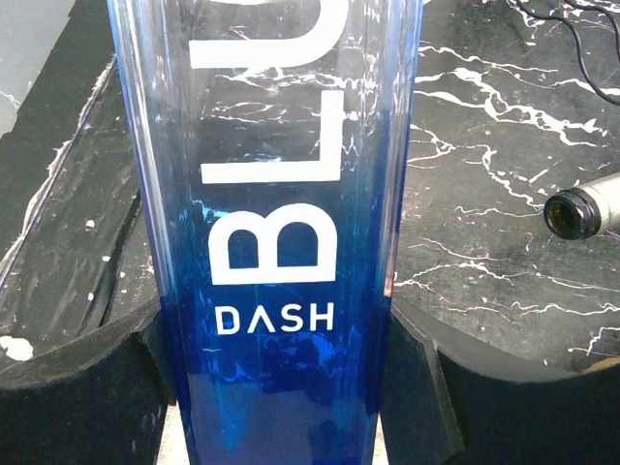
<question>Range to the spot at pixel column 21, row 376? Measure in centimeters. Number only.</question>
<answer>6.4</answer>
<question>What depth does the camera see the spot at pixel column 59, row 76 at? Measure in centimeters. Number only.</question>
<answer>33.0</answer>
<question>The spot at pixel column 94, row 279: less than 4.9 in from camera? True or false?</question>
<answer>False.</answer>
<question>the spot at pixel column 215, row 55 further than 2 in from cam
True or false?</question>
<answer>True.</answer>
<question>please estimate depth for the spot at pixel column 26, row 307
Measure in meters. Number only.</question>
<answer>0.260</answer>
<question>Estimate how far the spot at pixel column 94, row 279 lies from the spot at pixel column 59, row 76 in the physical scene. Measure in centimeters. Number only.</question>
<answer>18.0</answer>
